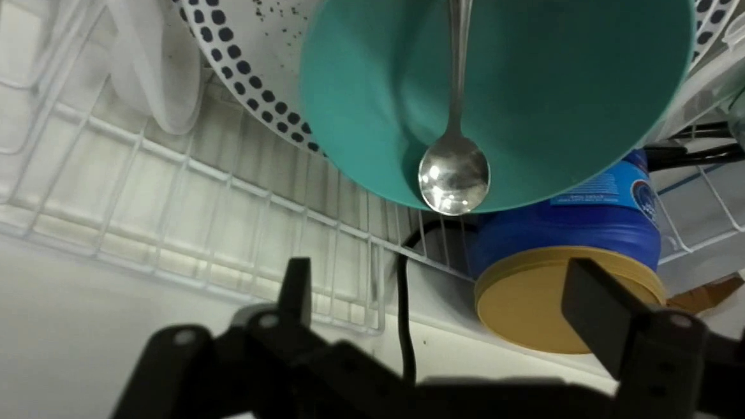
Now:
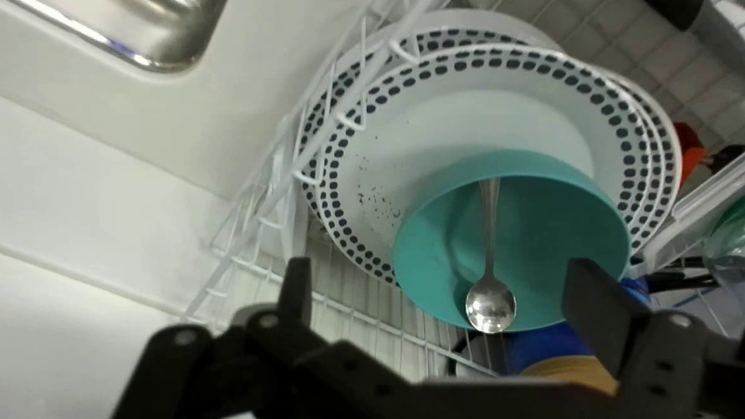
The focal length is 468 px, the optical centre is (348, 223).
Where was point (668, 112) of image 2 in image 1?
out of view
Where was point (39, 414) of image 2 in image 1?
out of view
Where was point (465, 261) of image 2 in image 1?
[419, 114]
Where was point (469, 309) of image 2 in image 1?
[423, 181]
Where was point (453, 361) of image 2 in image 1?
[403, 258]
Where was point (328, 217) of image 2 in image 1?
[208, 42]
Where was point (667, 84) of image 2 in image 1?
out of view
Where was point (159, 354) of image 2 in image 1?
on the gripper
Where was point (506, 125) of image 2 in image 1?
out of view
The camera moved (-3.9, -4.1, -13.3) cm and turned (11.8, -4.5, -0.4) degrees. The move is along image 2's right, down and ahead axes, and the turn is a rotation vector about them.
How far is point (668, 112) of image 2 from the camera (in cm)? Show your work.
Same point in image 1: out of view, so can't triangulate
Estimated depth ≈ 43.0 cm
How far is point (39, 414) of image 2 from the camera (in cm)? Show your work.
Same point in image 1: out of view, so can't triangulate
Estimated depth ≈ 33.4 cm
